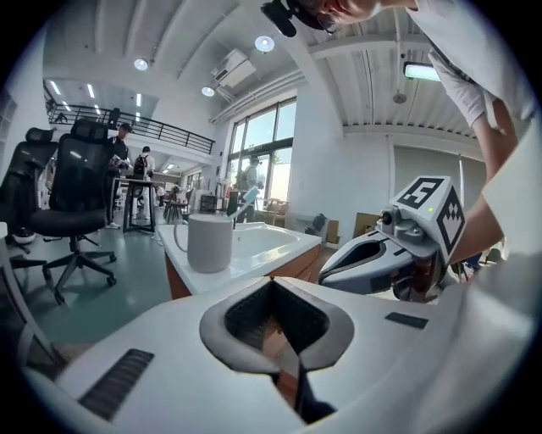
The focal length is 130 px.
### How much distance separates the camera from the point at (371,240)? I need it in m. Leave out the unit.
0.15

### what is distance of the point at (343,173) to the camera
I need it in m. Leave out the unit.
2.67

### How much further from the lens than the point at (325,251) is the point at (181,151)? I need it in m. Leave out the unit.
2.43

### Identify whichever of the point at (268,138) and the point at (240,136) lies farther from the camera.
point at (240,136)

